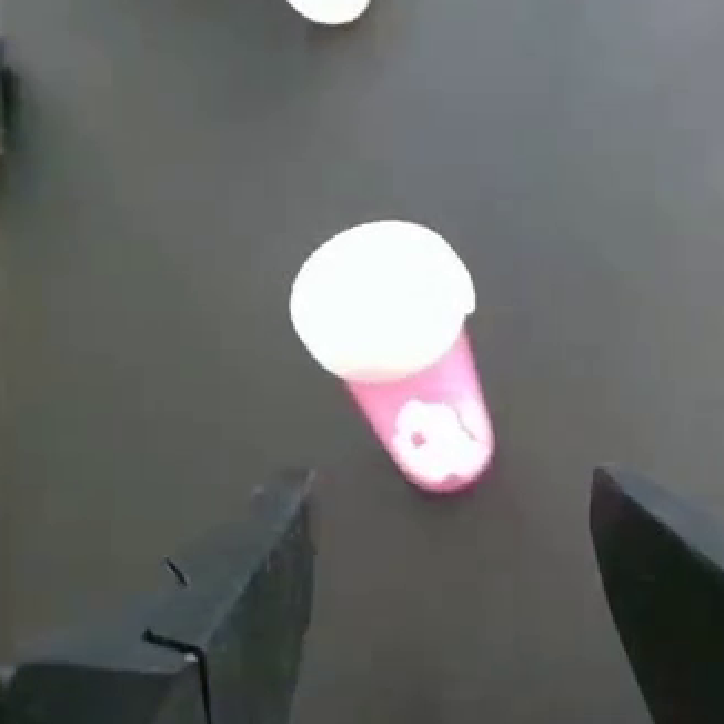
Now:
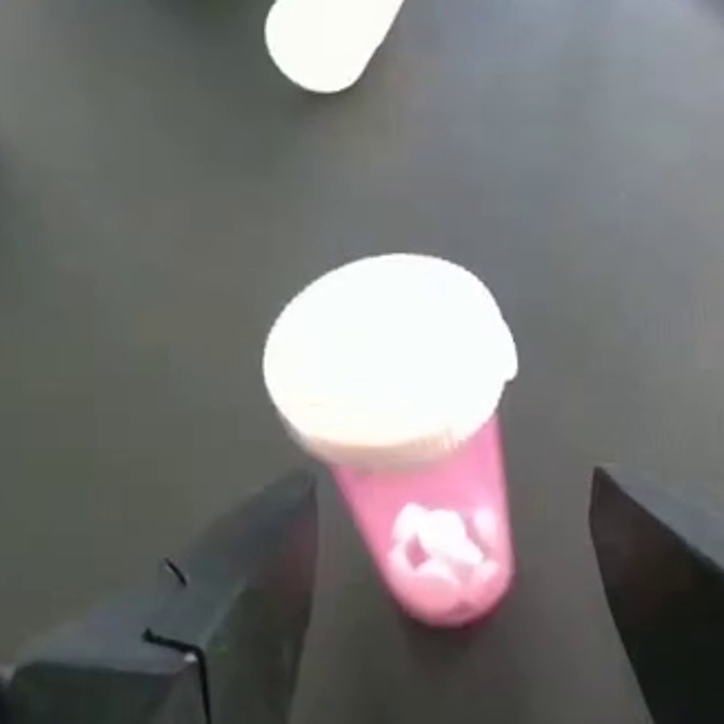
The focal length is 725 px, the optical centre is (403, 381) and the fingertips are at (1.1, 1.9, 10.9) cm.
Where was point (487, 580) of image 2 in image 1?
[474, 457]
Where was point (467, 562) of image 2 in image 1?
[458, 443]
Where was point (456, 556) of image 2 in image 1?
[448, 438]
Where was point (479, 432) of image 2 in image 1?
[455, 347]
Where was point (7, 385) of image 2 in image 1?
[81, 312]
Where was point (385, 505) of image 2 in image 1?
[390, 402]
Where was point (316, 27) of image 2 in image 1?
out of view
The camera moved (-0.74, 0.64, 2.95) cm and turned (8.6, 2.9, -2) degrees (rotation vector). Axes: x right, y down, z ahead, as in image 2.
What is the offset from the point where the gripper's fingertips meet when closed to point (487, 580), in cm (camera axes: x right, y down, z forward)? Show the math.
Match in image 1: (474, 457)
Lens distortion: small
Without the rotation = (474, 457) rotated by (-8.6, -2.9, 2) degrees = (434, 571)
Parallax in x = 434 - 487 = -53 px
Pixels from centre = 434 - 403 = 31 px
Depth = (focal length * move right - pixels from centre * move ahead) / parallax = (725 * (-0.74) - 31 * 2.95) / (-53) = (-536.5 - 91.45) / (-53) = -627.95 / (-53) = 11.8 cm
Right of the camera = (x - centre x) * depth / focal length = (487 - 403) * 11.8 / 725 = 1.4 cm
Down from the camera = (y - centre y) * depth / focal length = (580 - 381) * 11.8 / 725 = 3.2 cm
From the fingertips = (right, down, depth) - fingertips = (1.4, 3.2, 11.8) - (1.1, 1.9, 10.9) = (0.3, 1.3, 0.9) cm
Is that point where the fingertips would close? maybe
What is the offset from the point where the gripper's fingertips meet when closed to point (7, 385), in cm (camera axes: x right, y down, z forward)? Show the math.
Match in image 1: (81, 312)
Lens distortion: small
Without the rotation = (81, 312) rotated by (-8.6, -2.9, 2) degrees = (38, 409)
Parallax in x = 38 - 7 = 31 px
Pixels from centre = 38 - 403 = -365 px
Depth = (focal length * move right - pixels from centre * move ahead) / parallax = (725 * (-0.74) - (-365) * 2.95) / 31 = (-536.5 - (-1076.75)) / 31 = 540.25 / 31 = 17.4 cm
Right of the camera = (x - centre x) * depth / focal length = (7 - 403) * 17.4 / 725 = -9.5 cm
Down from the camera = (y - centre y) * depth / focal length = (385 - 381) * 17.4 / 725 = 0.1 cm
From the fingertips = (right, down, depth) - fingertips = (-9.5, 0.1, 17.4) - (1.1, 1.9, 10.9) = (-10.6, -1.8, 6.5) cm
Is that point where the fingertips would close? no
